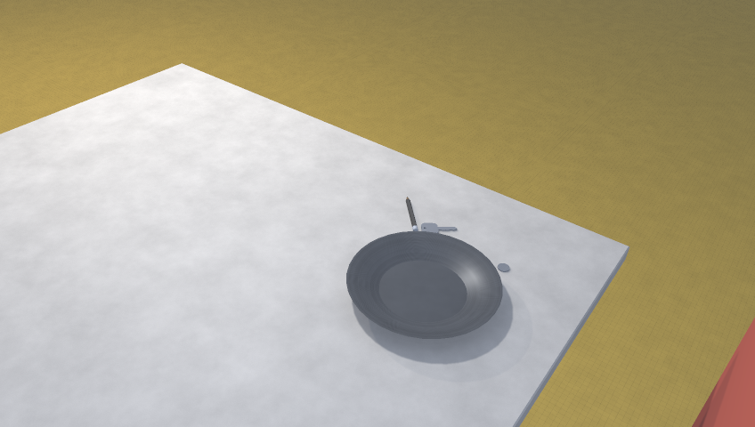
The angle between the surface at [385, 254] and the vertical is 65 degrees.
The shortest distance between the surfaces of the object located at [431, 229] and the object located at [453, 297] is 3 cm.
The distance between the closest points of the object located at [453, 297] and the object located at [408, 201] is 3 cm.
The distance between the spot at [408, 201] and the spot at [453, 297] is 23 cm.
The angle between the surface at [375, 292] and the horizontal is 19 degrees.
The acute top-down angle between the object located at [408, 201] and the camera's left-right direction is 84 degrees.
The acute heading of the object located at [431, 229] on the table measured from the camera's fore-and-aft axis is 86 degrees.
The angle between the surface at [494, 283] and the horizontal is 25 degrees.
